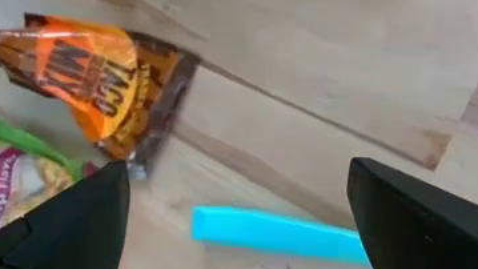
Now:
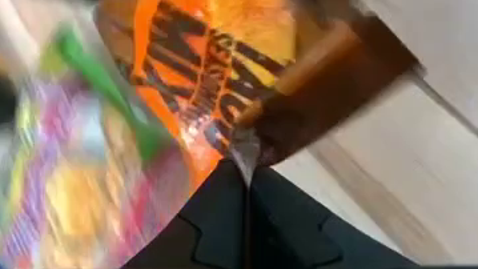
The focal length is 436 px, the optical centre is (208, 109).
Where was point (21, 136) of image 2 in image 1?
out of view
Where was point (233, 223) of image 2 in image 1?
on the gripper
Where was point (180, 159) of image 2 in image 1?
hidden
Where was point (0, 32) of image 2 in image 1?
out of view
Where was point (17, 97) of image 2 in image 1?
out of view
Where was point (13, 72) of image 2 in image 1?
out of view
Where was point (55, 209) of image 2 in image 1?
hidden
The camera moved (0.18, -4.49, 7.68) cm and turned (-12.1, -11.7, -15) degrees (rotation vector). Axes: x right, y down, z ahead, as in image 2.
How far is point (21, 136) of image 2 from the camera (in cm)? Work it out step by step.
Match in image 1: out of view, so can't triangulate
Depth by eye ≈ 21.5 cm
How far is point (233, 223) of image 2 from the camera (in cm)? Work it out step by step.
Match in image 1: it moves with the camera, so can't triangulate
Depth by eye ≈ 7.3 cm
